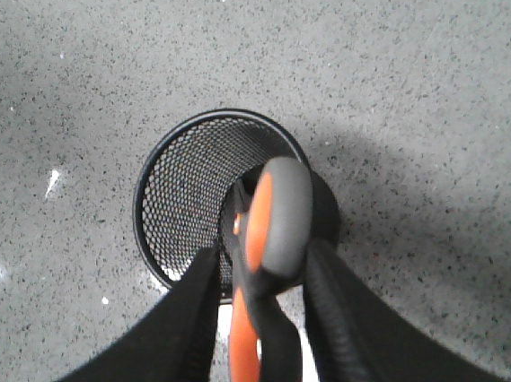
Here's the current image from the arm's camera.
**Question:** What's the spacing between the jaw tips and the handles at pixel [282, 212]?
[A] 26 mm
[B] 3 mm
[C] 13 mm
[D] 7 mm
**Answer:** A

